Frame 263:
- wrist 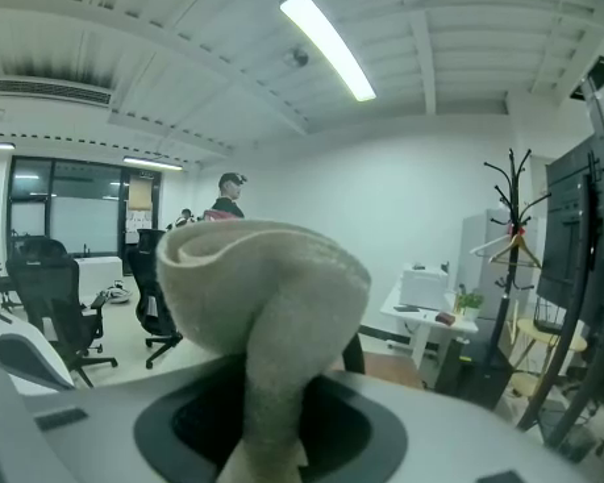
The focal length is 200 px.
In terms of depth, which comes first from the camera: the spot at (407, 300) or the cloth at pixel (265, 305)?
cloth at pixel (265, 305)
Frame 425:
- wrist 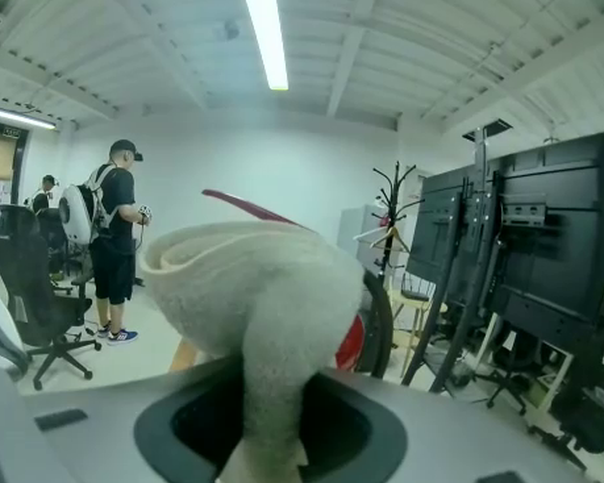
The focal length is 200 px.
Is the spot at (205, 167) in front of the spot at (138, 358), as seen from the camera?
no
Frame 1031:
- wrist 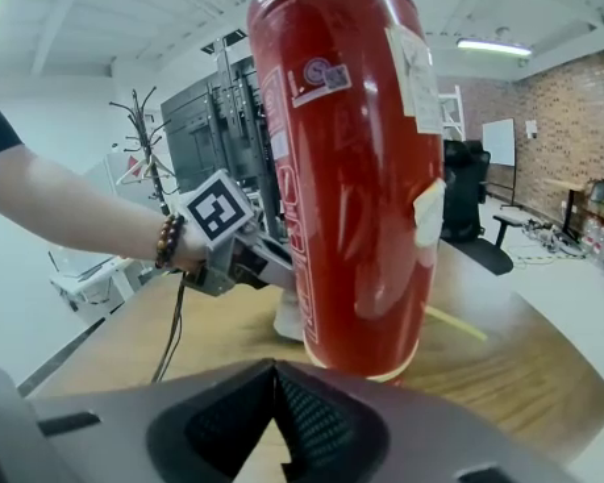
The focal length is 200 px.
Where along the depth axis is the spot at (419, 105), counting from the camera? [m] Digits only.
0.09
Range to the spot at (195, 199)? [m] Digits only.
0.20
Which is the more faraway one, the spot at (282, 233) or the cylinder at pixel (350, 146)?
spot at (282, 233)
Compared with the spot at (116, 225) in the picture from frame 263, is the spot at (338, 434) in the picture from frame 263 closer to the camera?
yes
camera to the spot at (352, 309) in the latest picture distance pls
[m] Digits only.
0.13
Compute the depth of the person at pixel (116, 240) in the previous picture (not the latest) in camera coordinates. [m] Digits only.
1.13
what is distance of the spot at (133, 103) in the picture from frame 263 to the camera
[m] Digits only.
1.82
